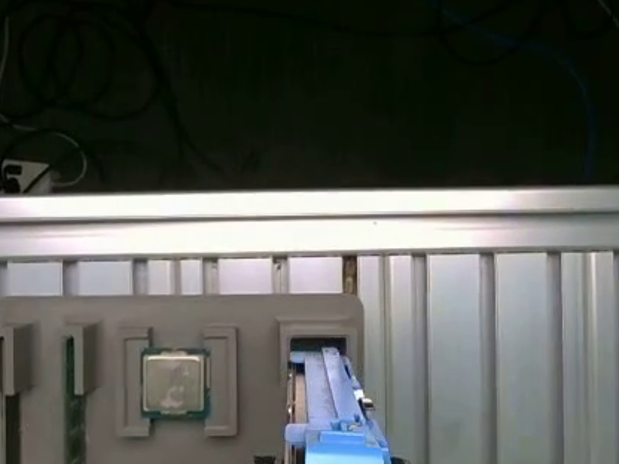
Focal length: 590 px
If I'm looking through this camera, how far away is pixel (240, 362)? Measure in millimeters. Reply in plain English. Roughly 325 mm from the viewpoint.
Can you measure pixel (487, 145) to pixel (197, 452)? Measure in millimeters. Reply in plain English. About 1007 mm, straight-line.
Let me know the depth of pixel (487, 145). Measure in millimeters. Reply in plain English. That's 1189 mm.
Give me the range from the camera to pixel (139, 185). Measure in millimeters. Reply in plain English. It's about 1158 mm away.
Which sits in front relative to the camera, pixel (197, 452) or pixel (362, 411)? Reply in plain English. Pixel (362, 411), it seems.
